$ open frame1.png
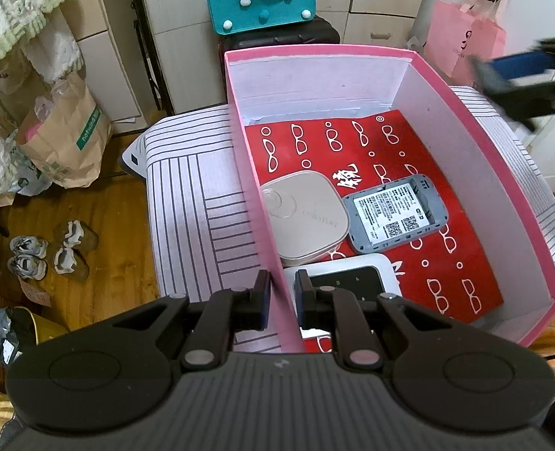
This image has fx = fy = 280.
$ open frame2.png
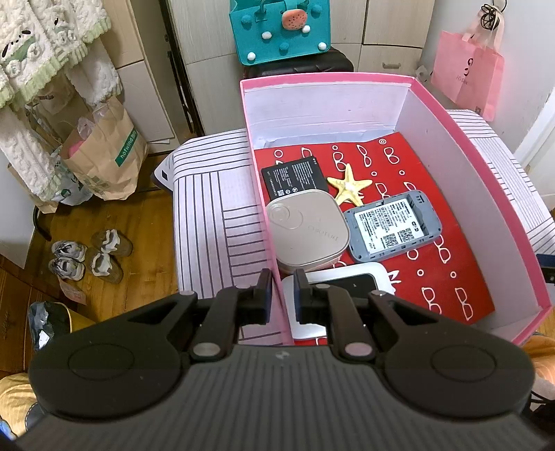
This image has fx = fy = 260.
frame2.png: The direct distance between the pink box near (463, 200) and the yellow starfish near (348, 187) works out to 12.9cm.
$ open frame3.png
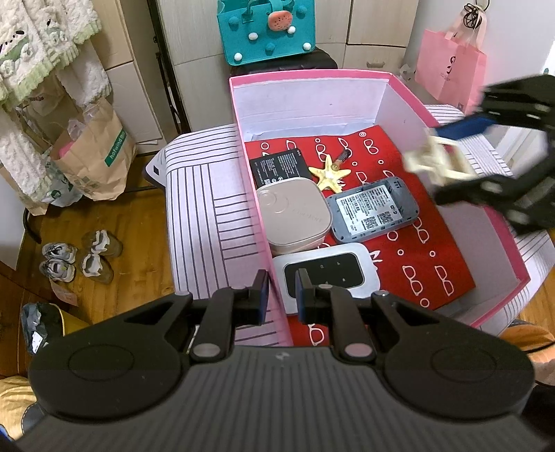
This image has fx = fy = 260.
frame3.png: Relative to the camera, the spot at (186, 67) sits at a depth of 81.6cm.
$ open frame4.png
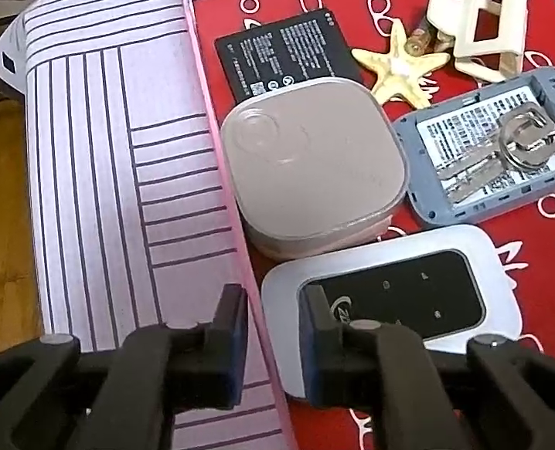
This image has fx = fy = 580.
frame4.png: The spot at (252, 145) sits 24.0cm from the camera.
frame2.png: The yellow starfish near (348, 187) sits 27.2cm from the camera.
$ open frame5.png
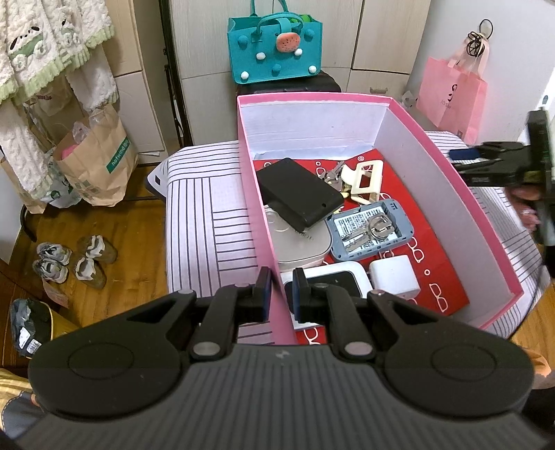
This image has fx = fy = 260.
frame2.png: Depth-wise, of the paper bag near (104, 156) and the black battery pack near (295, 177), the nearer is the black battery pack.
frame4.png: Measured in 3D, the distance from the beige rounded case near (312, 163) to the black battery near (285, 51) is 7.5cm.
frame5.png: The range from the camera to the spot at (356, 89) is 106.8cm.
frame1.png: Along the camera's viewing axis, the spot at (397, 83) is 27.5cm out.
